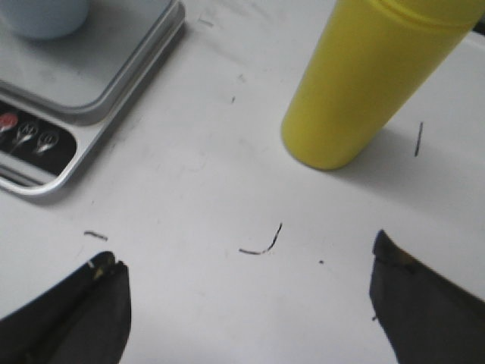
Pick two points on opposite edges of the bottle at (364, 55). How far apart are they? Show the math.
Actual span: about 5.9 cm
Edge pixels: (327, 22), (409, 96)
Span in pixels = sqrt((409 - 327)^2 + (96 - 22)^2) = 110 px
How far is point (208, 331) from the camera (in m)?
0.225
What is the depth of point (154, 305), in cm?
22.6
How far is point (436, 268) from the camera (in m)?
0.268
